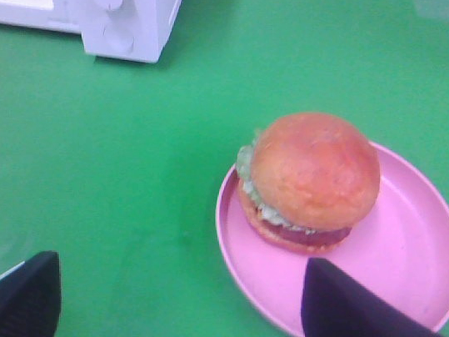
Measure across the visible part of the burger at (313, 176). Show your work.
True size ≈ 11.3 cm
Edges: (252, 226), (364, 136)
Apparent size = √((364 - 252)² + (226 - 136)²) = 144 px
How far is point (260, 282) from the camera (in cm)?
34.2
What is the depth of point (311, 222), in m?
0.306
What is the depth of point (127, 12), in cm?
44.6
